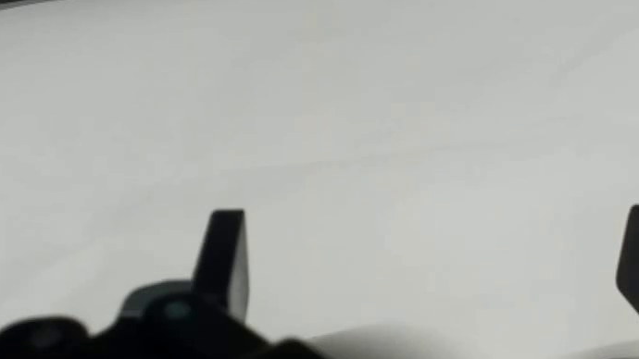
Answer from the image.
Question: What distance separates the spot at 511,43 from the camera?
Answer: Looks like 17.3 in.

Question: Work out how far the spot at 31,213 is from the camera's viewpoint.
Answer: Around 17.0 in.

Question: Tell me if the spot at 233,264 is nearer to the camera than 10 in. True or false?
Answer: true

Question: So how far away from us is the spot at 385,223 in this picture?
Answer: It's roughly 17.8 in from the lens.

